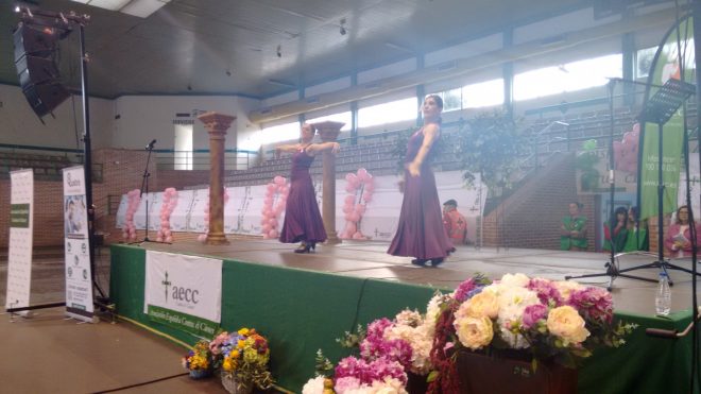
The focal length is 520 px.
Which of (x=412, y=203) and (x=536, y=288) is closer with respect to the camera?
(x=536, y=288)

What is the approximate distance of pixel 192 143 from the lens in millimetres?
19500

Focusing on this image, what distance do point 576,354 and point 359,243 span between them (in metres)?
5.13

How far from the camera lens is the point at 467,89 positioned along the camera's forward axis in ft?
46.3

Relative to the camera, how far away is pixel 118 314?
5.39 meters

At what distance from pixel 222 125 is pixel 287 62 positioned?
9766 mm

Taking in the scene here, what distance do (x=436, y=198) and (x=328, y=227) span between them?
3.00 m

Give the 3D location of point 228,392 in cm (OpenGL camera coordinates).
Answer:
(-78, -125, -333)

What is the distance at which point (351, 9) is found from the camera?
11.4 m

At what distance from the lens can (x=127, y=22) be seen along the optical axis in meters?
12.3

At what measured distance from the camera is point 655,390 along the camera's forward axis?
1821mm

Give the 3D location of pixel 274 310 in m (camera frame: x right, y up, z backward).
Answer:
(-0.50, -0.75, -3.42)

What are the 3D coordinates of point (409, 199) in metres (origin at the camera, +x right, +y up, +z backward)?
(0.43, -0.02, -3.81)

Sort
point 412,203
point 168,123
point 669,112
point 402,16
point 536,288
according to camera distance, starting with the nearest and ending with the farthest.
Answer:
point 536,288 → point 669,112 → point 412,203 → point 402,16 → point 168,123

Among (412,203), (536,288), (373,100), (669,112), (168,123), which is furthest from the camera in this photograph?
(168,123)

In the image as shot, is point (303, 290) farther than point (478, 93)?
No

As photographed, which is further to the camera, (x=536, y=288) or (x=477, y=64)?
(x=477, y=64)

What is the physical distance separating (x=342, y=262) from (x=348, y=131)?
1360 cm

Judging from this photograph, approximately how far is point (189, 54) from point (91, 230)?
1098 cm

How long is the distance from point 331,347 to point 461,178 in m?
5.13

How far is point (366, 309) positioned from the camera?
8.97ft

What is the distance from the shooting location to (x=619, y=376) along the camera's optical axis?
1.90 meters

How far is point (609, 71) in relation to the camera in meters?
11.4
